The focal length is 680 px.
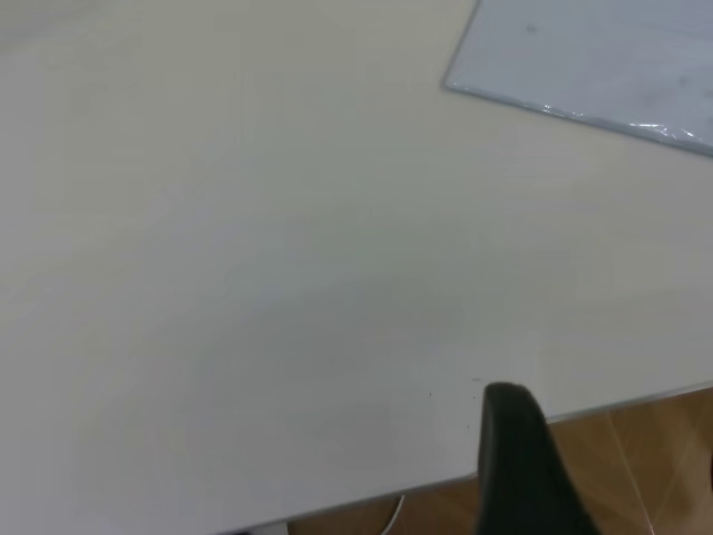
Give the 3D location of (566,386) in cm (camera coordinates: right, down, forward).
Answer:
(13.3, 7.3, 45.2)

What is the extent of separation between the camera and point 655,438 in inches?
49.86

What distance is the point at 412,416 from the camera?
0.449m

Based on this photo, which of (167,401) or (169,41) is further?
(169,41)

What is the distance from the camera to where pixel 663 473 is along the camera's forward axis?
4.078 feet

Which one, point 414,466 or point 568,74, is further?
point 568,74

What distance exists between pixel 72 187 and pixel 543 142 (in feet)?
1.212

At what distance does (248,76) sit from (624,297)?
1.141ft

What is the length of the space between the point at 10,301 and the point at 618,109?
1.584 ft

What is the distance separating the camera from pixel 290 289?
49.3 centimetres

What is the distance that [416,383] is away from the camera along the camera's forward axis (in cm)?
45.8

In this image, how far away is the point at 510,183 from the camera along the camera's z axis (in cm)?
51.9

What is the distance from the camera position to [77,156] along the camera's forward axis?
55.4cm

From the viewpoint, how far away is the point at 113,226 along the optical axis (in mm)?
524

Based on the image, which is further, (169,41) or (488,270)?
(169,41)

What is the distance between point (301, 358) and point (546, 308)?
0.569 ft

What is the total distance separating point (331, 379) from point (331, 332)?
0.111 feet

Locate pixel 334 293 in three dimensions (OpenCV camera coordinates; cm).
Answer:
(-2.1, 1.3, 48.9)

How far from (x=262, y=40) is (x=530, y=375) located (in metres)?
0.363

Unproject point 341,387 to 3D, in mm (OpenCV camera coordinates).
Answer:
(-15, 75, 460)

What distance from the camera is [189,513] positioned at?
43.2 centimetres
